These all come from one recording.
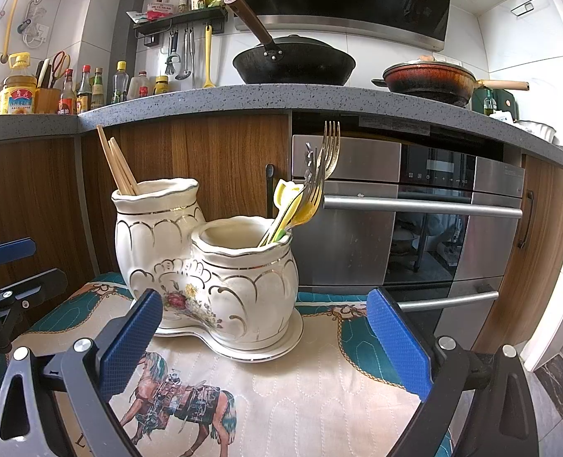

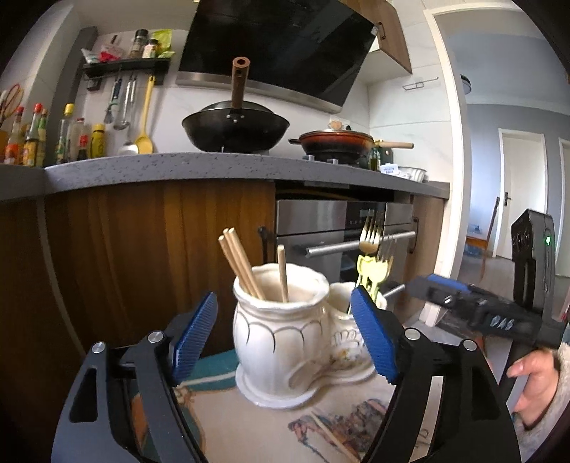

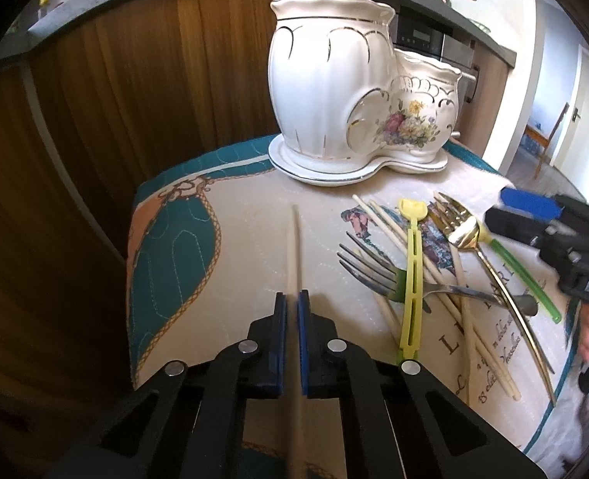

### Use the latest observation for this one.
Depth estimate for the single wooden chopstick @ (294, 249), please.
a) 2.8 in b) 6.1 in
b) 6.1 in

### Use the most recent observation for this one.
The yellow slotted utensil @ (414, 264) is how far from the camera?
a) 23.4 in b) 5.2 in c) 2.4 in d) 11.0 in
b) 5.2 in

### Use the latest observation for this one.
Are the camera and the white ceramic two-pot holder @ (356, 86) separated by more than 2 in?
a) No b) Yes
b) Yes

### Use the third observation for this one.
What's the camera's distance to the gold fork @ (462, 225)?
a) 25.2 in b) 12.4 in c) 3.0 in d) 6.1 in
d) 6.1 in

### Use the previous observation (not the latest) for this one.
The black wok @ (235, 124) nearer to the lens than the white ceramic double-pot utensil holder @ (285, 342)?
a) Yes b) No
b) No

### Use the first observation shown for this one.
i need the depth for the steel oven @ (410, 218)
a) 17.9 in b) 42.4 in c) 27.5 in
a) 17.9 in

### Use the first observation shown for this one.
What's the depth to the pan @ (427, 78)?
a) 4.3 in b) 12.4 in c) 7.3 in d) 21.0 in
d) 21.0 in

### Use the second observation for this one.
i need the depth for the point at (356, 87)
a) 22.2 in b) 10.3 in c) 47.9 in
c) 47.9 in

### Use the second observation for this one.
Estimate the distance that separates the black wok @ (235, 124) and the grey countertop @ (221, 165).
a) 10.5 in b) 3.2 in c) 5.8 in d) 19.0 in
a) 10.5 in

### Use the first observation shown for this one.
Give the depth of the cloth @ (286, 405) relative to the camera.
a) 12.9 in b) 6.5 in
b) 6.5 in

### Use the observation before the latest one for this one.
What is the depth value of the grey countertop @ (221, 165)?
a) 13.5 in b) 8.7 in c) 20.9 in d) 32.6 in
a) 13.5 in

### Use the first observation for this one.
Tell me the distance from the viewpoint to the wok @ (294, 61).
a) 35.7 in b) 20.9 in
b) 20.9 in

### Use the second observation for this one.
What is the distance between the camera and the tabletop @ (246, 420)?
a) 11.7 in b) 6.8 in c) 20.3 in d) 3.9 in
b) 6.8 in

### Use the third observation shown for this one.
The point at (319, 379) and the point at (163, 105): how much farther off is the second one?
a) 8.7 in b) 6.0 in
a) 8.7 in

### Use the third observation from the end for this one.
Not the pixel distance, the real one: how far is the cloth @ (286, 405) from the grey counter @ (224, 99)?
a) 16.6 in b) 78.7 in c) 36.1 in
a) 16.6 in

